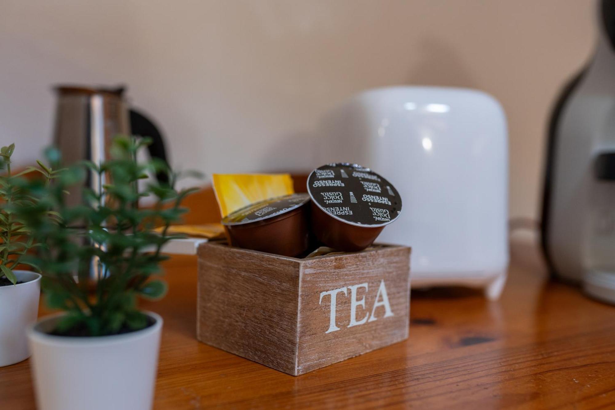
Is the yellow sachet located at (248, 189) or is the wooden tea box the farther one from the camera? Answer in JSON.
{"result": "yellow sachet"}
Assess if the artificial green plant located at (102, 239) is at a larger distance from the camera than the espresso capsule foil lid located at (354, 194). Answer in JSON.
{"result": false}
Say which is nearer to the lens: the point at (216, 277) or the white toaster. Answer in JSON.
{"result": "point at (216, 277)"}
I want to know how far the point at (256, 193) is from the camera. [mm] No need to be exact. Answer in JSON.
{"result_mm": 459}
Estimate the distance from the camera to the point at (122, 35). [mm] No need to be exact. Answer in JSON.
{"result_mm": 594}
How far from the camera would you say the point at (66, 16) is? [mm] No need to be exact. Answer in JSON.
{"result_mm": 564}
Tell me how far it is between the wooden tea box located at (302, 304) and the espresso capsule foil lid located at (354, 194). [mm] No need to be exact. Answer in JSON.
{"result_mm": 74}
